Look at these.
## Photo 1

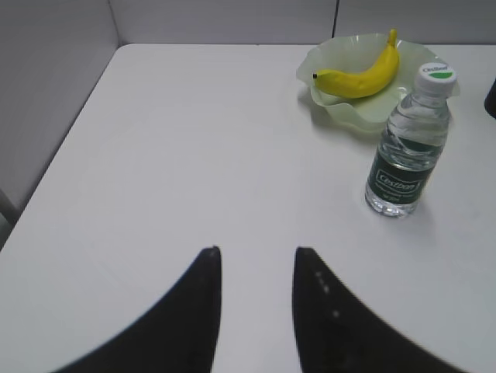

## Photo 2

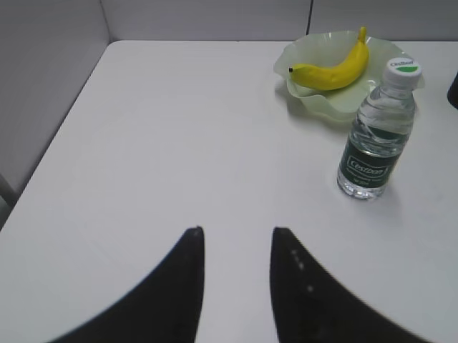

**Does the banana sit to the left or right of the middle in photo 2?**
right

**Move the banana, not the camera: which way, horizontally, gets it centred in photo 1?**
left

